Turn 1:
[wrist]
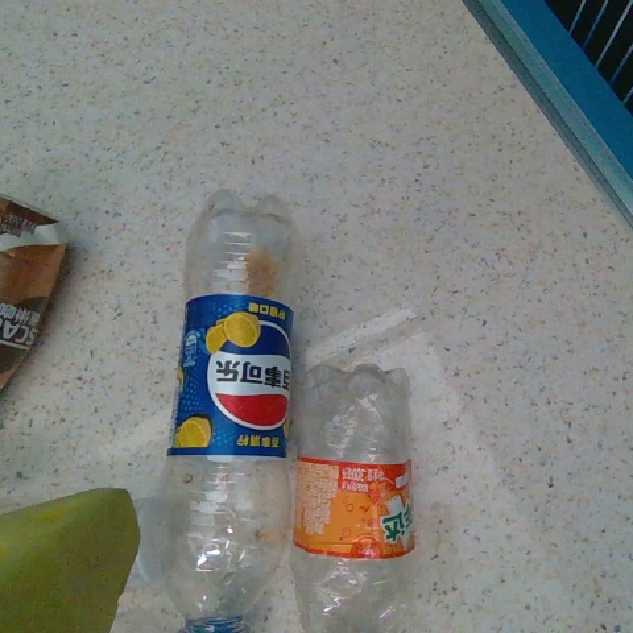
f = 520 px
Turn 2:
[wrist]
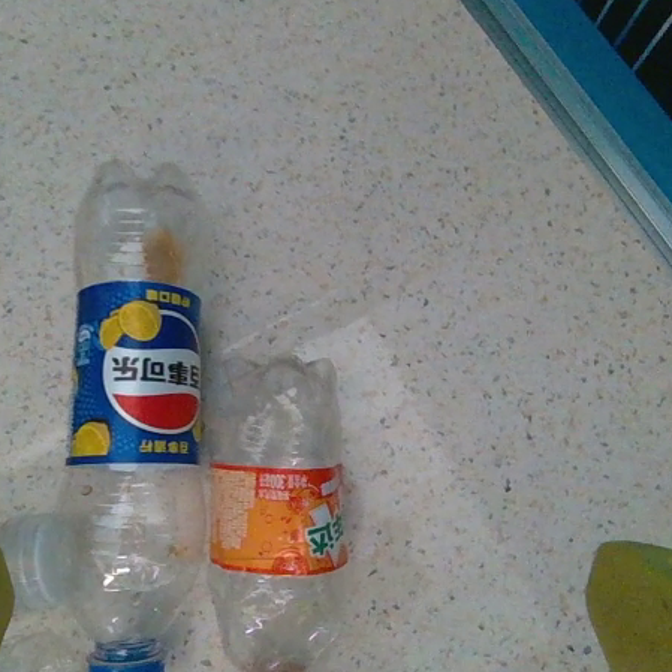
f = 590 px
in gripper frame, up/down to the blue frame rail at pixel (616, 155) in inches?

up 1.2 inches

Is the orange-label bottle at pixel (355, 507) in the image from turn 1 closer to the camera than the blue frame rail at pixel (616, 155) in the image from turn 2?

yes

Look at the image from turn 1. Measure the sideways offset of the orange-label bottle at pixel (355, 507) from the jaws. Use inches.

left 0.5 inches

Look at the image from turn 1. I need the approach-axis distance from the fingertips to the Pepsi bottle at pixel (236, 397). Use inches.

about 5.1 inches

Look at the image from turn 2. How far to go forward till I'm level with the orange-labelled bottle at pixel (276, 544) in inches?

about 4.0 inches

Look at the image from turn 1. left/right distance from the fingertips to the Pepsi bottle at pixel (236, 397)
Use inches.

left 2.7 inches

